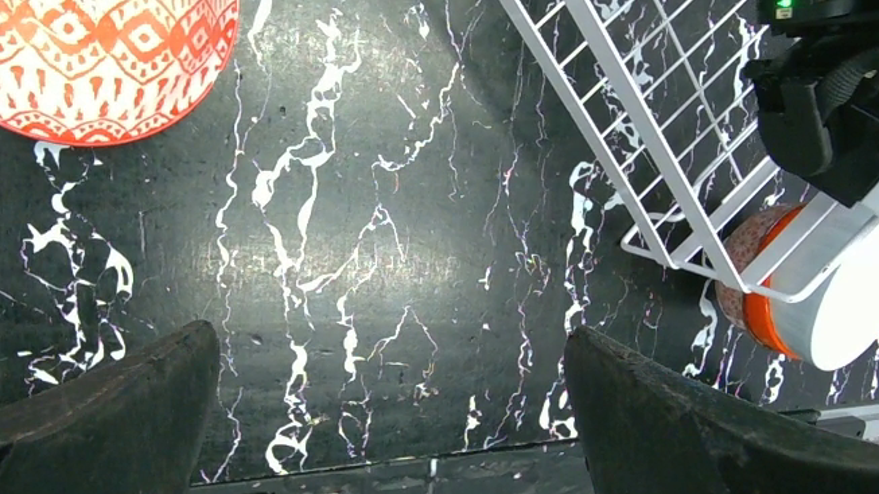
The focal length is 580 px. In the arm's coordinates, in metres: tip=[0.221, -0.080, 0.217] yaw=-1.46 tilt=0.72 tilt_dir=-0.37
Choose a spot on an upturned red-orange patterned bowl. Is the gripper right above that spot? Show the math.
Upturned red-orange patterned bowl: pixel (55, 27)
Where the gripper would land: (259, 210)
Offset right in the image ≈ -0.088 m
Offset up in the image ≈ 0.090 m
Image right, in the arm's axes = (cos(yaw), sin(yaw)) = (cos(-1.46), sin(-1.46)) = (0.111, -0.994)
Image up, in the arm's axes = (-sin(yaw), cos(yaw)) = (0.994, 0.111)
Move = offset right × image right + offset up × image up = -0.088 × (0.111, -0.994) + 0.090 × (0.994, 0.111) = (0.080, 0.097) m
Target = tip + move = (0.221, -0.080) + (0.080, 0.097) = (0.301, 0.017) m
Distance to move = √(0.080² + 0.097²) = 0.126 m
Lined up (within 0.02 m)? 0.126 ≥ 0.02, so no
